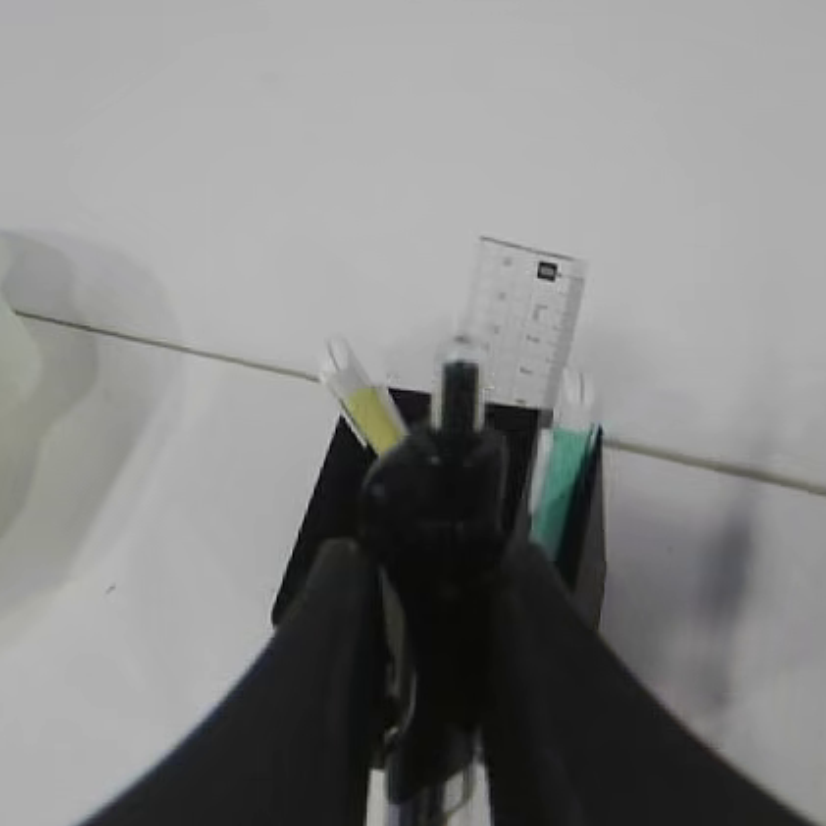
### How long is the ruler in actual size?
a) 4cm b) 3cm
a

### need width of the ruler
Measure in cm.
3cm

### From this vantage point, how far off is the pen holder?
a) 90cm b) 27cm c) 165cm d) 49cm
b

